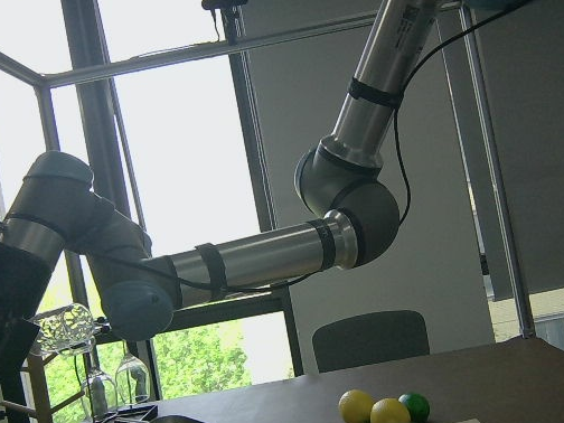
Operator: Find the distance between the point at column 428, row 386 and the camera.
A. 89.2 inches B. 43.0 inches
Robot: B
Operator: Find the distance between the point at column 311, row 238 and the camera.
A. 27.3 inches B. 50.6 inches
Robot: A
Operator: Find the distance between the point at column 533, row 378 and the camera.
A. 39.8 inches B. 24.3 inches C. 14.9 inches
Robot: A
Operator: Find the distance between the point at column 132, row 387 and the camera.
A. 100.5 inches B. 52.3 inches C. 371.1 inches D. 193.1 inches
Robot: B
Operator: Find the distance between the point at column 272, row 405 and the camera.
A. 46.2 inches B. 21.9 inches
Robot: A
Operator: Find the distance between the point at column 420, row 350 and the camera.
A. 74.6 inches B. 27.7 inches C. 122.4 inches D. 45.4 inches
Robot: A
